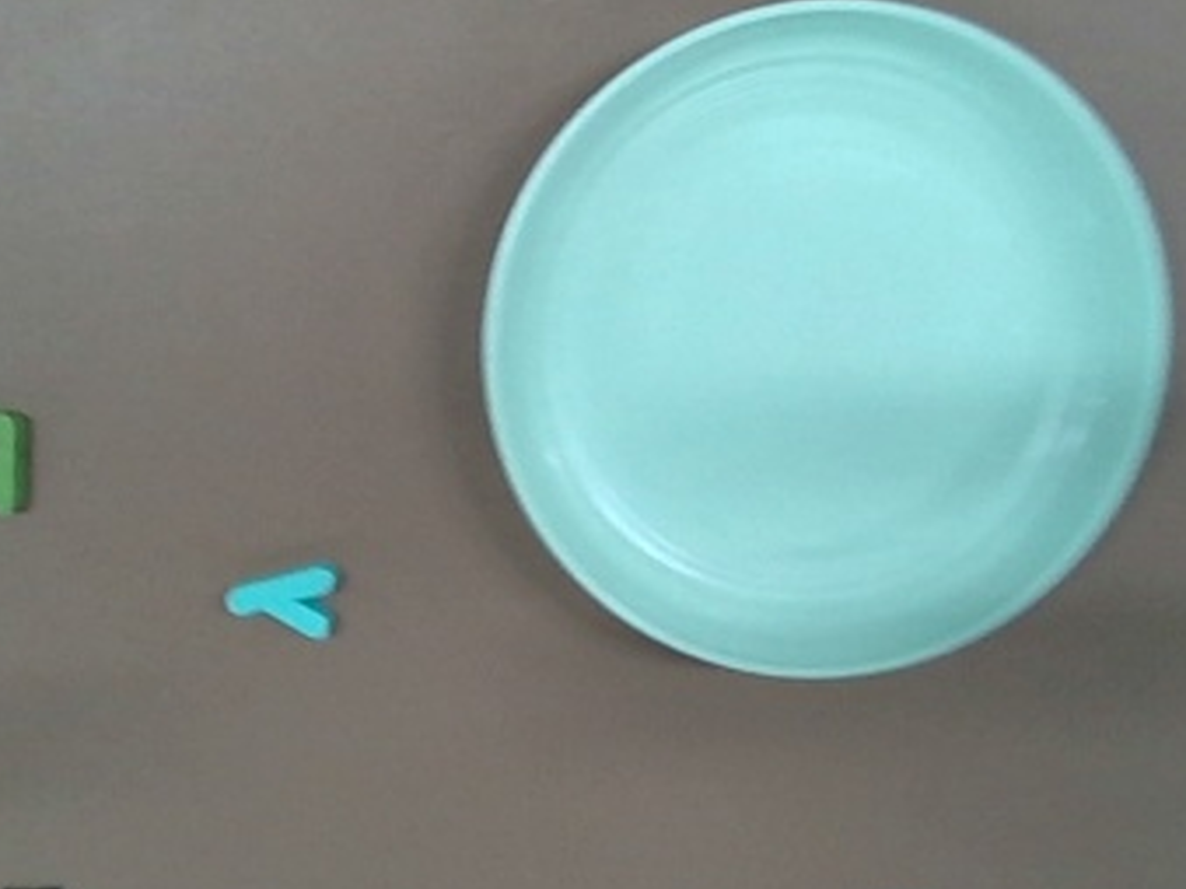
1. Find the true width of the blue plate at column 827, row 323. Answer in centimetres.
Roughly 19.9 cm
